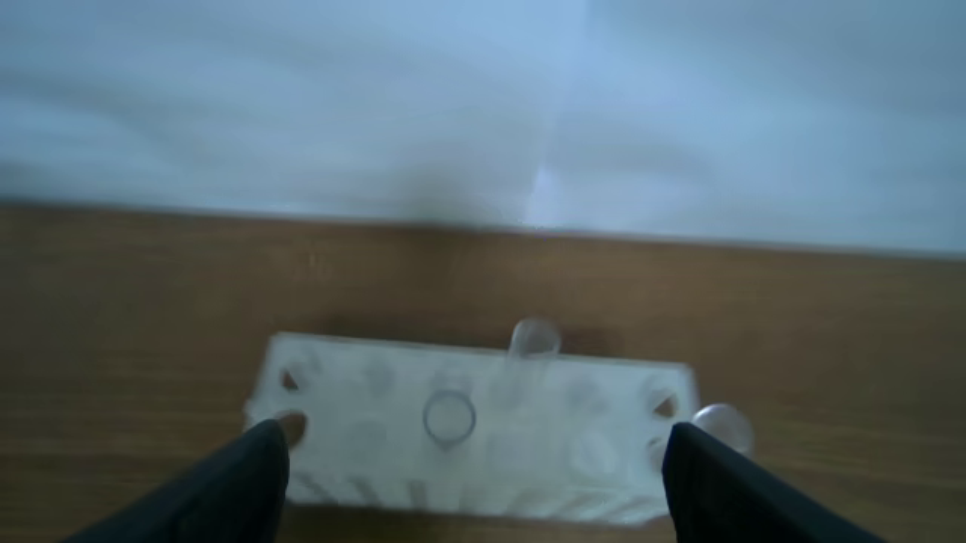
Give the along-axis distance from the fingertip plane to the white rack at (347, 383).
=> 86 mm
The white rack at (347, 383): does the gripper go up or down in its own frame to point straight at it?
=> Down
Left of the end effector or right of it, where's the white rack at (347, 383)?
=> Left
